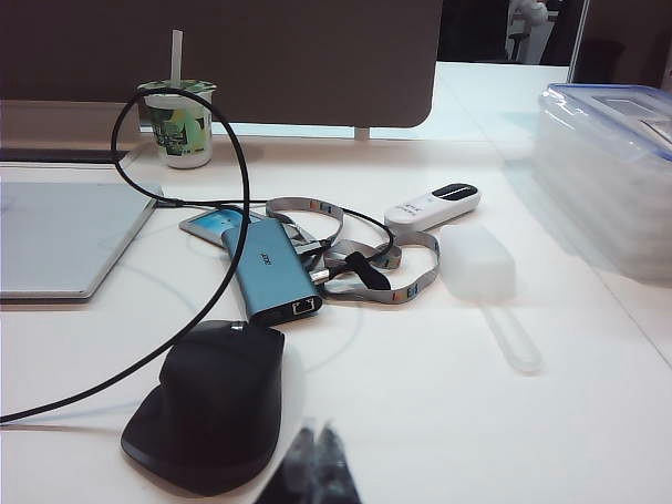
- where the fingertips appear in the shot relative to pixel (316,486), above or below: above
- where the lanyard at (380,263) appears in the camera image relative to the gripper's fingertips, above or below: above
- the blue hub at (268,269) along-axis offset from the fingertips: 10.4 inches
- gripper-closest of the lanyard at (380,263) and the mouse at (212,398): the mouse
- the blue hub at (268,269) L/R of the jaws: left
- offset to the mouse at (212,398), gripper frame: 2.7 inches to the left; 4.8 inches down; 4.4 inches forward
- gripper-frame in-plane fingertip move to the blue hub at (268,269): 2.8 inches to the left; 5.9 inches down
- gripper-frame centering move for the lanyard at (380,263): 0.8 inches to the right; 6.5 inches down
